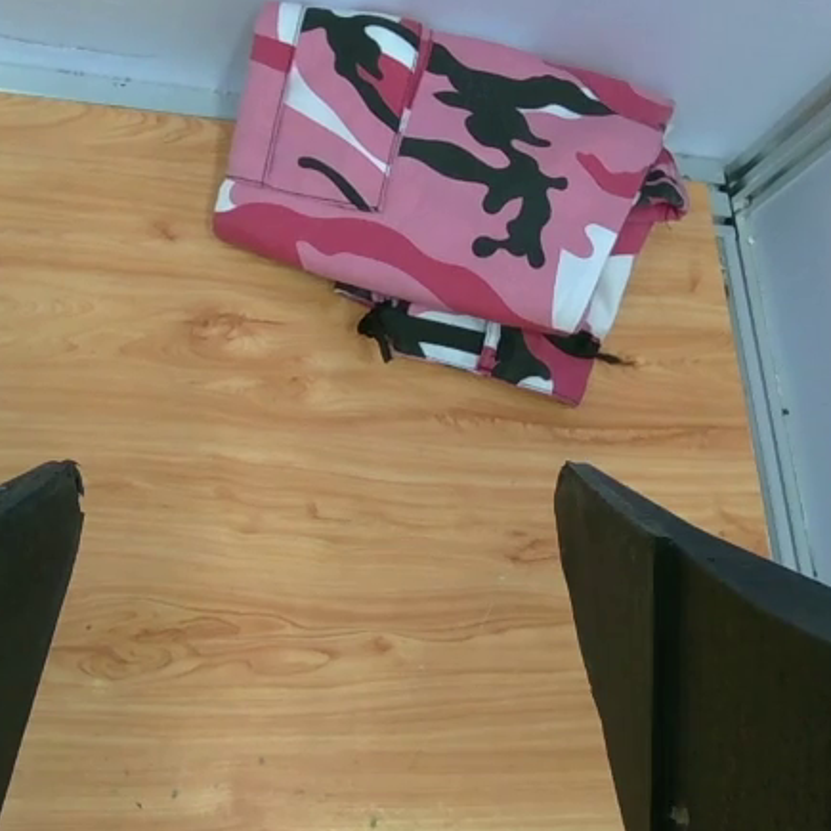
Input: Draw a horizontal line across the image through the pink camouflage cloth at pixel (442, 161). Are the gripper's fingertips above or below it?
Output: below
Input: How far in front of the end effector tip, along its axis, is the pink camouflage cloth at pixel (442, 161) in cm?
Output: 32.4
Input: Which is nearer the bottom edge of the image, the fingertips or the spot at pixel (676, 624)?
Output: the spot at pixel (676, 624)
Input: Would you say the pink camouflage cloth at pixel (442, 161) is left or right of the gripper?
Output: right
